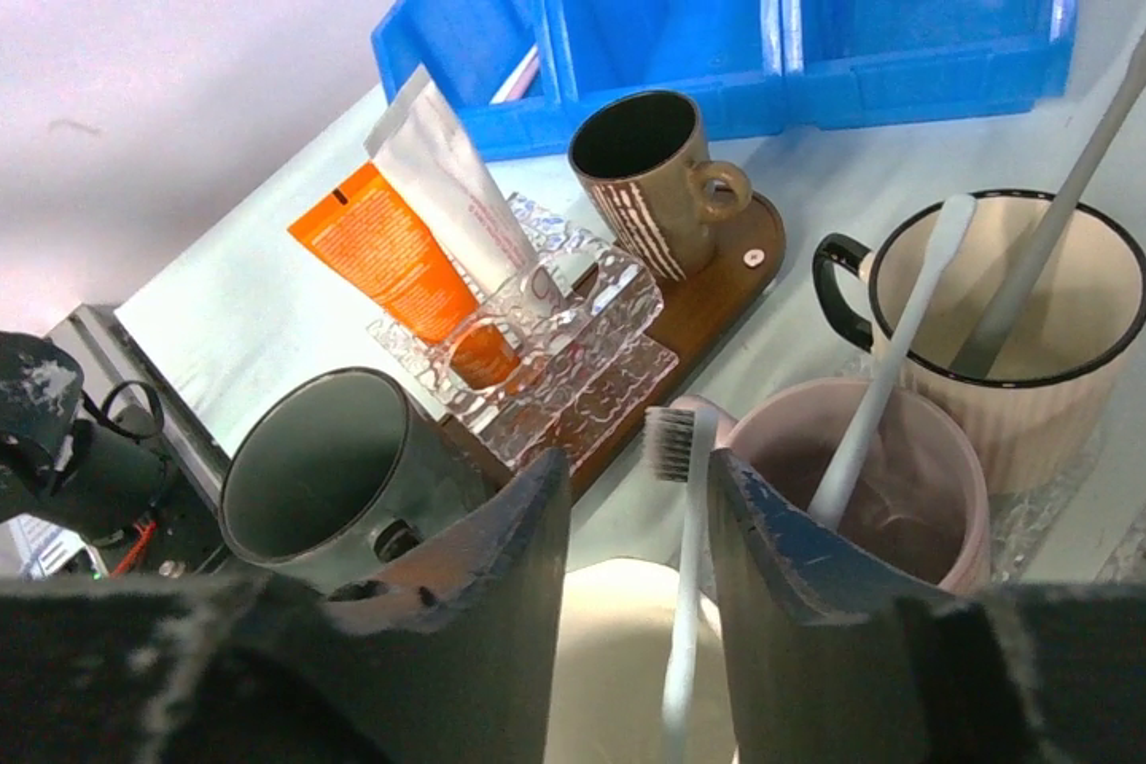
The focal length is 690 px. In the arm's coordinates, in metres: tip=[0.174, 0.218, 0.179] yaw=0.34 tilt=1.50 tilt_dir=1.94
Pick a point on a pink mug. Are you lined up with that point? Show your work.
Pink mug: at (917, 516)
Spot straight below the gripper: (786, 653)
Offset right in the image ≈ 0.061 m
Offset up in the image ≈ 0.042 m
Image right, in the arm's axes = (cos(yaw), sin(yaw)) = (cos(0.34), sin(0.34)) = (0.943, 0.333)
Image up, in the arm's axes = (-sin(yaw), cos(yaw)) = (-0.333, 0.943)
Move = offset right × image right + offset up × image up = 0.061 × (0.943, 0.333) + 0.042 × (-0.333, 0.943) = (0.044, 0.060) m
New position = tip + move = (0.174, 0.218) + (0.044, 0.060) = (0.218, 0.278) m
Length of the move = √(0.044² + 0.060²) = 0.074 m
Lined up (within 0.02 m)? 0.074 ≥ 0.02, so no
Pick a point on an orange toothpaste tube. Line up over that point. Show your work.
Orange toothpaste tube: at (368, 237)
Spot straight below the gripper: (786, 653)
Offset right in the image ≈ -0.120 m
Offset up in the image ≈ 0.131 m
Image right, in the arm's axes = (cos(yaw), sin(yaw)) = (cos(0.34), sin(0.34)) = (0.943, 0.333)
Image up, in the arm's axes = (-sin(yaw), cos(yaw)) = (-0.333, 0.943)
Move = offset right × image right + offset up × image up = -0.120 × (0.943, 0.333) + 0.131 × (-0.333, 0.943) = (-0.157, 0.084) m
New position = tip + move = (0.174, 0.218) + (-0.157, 0.084) = (0.017, 0.302) m
Length of the move = √((-0.157)² + 0.084²) = 0.178 m
Lined up already (within 0.02 m)? 0.178 ≥ 0.02, so no
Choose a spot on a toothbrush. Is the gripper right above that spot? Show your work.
Toothbrush: at (833, 494)
Spot straight below the gripper: (786, 653)
Offset right in the image ≈ 0.033 m
Offset up in the image ≈ 0.039 m
Image right, in the arm's axes = (cos(yaw), sin(yaw)) = (cos(0.34), sin(0.34)) = (0.943, 0.333)
Image up, in the arm's axes = (-sin(yaw), cos(yaw)) = (-0.333, 0.943)
Move = offset right × image right + offset up × image up = 0.033 × (0.943, 0.333) + 0.039 × (-0.333, 0.943) = (0.018, 0.048) m
New position = tip + move = (0.174, 0.218) + (0.018, 0.048) = (0.192, 0.266) m
Length of the move = √(0.018² + 0.048²) = 0.051 m
Lined up (within 0.02 m)? 0.051 ≥ 0.02, so no
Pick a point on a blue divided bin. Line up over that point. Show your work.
Blue divided bin: at (780, 62)
Spot straight below the gripper: (786, 653)
Offset right in the image ≈ 0.046 m
Offset up in the image ≈ 0.326 m
Image right, in the arm's axes = (cos(yaw), sin(yaw)) = (cos(0.34), sin(0.34)) = (0.943, 0.333)
Image up, in the arm's axes = (-sin(yaw), cos(yaw)) = (-0.333, 0.943)
Move = offset right × image right + offset up × image up = 0.046 × (0.943, 0.333) + 0.326 × (-0.333, 0.943) = (-0.065, 0.323) m
New position = tip + move = (0.174, 0.218) + (-0.065, 0.323) = (0.109, 0.541) m
Length of the move = √((-0.065)² + 0.323²) = 0.329 m
Lined up already (within 0.02 m)? 0.329 ≥ 0.02, so no
